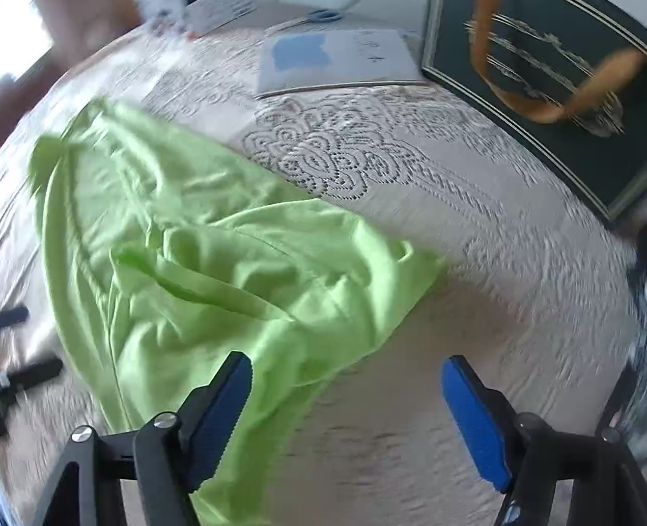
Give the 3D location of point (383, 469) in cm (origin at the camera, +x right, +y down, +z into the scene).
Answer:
(3.3, 12.1, 15.3)

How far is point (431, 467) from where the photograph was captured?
0.150m

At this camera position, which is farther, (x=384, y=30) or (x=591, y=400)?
(x=384, y=30)

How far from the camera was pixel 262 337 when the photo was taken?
171mm

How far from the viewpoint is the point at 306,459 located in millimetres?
159

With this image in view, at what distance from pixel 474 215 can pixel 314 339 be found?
0.153 m

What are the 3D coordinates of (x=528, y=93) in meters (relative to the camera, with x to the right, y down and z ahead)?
(0.178, -0.154, 0.204)

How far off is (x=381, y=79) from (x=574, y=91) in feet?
0.676

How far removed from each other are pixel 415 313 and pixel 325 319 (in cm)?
6.0

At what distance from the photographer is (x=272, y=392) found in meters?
0.167

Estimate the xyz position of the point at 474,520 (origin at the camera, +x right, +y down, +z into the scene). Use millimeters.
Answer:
(92, 160, 128)

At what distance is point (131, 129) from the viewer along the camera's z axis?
11.95 inches

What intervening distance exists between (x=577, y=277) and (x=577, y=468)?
0.663ft

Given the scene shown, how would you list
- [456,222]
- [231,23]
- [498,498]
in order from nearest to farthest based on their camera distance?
[498,498]
[456,222]
[231,23]

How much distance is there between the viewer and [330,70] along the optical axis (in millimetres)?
313

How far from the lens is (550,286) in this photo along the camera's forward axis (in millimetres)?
190

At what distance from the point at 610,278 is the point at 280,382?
278 mm

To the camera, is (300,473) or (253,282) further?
(253,282)

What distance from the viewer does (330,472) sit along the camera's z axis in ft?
0.508

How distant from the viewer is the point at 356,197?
0.235 m

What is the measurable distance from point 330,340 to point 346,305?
22 millimetres

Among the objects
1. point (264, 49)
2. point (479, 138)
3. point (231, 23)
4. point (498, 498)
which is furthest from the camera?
point (231, 23)

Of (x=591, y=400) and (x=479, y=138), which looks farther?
(x=479, y=138)
